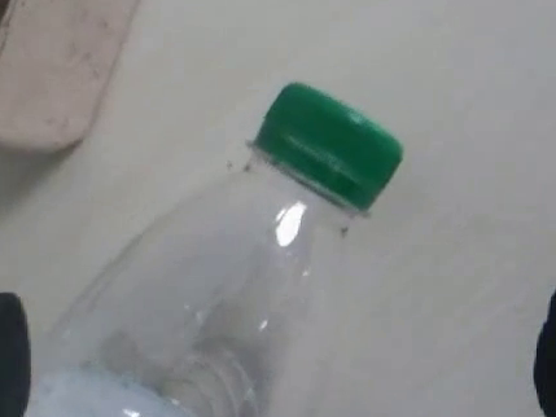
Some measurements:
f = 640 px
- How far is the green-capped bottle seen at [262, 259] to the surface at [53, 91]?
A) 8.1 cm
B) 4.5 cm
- A
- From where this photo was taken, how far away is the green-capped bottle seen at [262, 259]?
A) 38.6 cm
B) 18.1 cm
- B
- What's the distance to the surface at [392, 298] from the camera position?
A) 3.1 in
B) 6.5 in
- B
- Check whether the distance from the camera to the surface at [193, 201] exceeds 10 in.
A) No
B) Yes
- A
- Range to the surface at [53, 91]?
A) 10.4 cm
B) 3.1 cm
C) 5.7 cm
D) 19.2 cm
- D
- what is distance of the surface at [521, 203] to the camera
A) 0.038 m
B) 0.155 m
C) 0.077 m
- B
